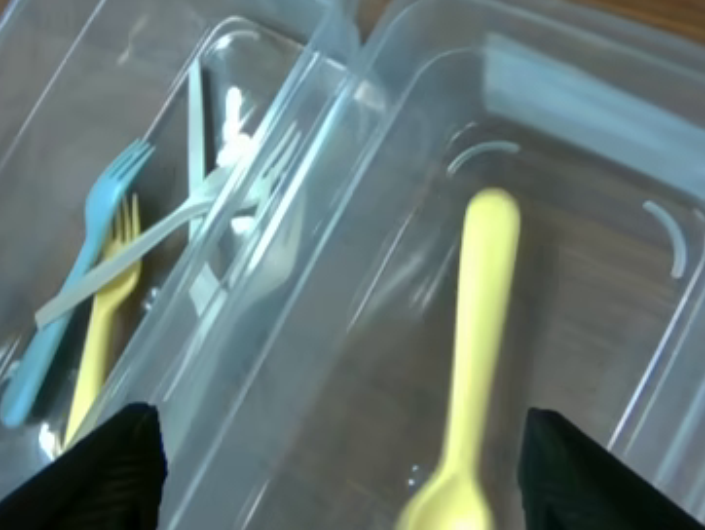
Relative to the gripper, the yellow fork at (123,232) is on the left.
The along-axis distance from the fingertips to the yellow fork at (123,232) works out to 208 millimeters.
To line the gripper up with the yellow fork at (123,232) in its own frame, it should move 110 millimeters left and 73 millimeters down.
